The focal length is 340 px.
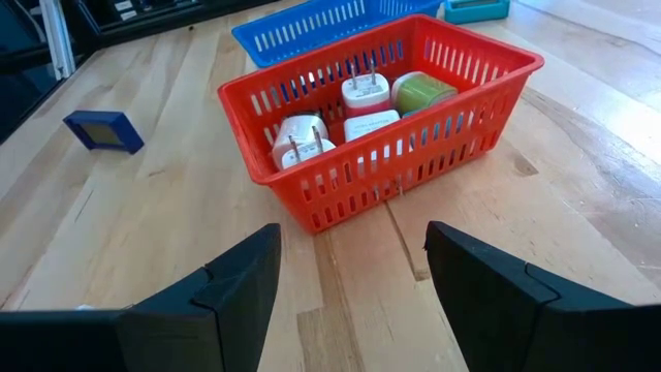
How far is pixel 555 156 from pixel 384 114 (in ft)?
0.335

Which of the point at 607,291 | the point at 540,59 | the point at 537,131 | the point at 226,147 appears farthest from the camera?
the point at 226,147

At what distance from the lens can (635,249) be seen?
0.479ft

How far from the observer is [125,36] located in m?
0.575

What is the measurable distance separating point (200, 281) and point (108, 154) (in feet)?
0.971

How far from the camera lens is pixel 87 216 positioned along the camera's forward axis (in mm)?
242

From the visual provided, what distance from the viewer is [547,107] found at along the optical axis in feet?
0.745

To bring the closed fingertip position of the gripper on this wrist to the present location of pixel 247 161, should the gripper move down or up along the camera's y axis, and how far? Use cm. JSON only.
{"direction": "up", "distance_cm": 3.0}

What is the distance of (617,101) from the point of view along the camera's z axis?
219 millimetres

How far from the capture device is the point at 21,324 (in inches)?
1.35

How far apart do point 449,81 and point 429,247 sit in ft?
0.517

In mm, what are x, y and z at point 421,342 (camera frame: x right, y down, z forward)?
(37, 64, 136)

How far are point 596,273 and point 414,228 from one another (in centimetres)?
7.9

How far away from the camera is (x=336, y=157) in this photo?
0.147 metres

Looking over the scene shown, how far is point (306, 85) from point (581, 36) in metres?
0.248

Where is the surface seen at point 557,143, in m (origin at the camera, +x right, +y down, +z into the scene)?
(0.138, -0.026, 0.202)

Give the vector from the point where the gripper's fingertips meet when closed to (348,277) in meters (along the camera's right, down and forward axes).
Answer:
(-0.001, 0.026, 0.055)

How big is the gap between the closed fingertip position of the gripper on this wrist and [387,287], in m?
0.057

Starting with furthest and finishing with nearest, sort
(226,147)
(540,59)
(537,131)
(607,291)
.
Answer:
(226,147), (537,131), (540,59), (607,291)

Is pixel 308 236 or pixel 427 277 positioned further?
pixel 308 236

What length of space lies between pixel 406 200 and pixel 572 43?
22.5cm

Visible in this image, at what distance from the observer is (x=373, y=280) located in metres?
0.160

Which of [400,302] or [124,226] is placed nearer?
[400,302]

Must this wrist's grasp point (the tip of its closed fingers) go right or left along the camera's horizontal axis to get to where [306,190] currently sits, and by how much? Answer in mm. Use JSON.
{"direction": "left", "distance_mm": 21}

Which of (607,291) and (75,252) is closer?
(607,291)

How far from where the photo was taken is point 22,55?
23.37 inches

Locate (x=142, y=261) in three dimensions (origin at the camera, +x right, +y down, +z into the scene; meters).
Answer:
(-0.112, 0.045, 0.200)
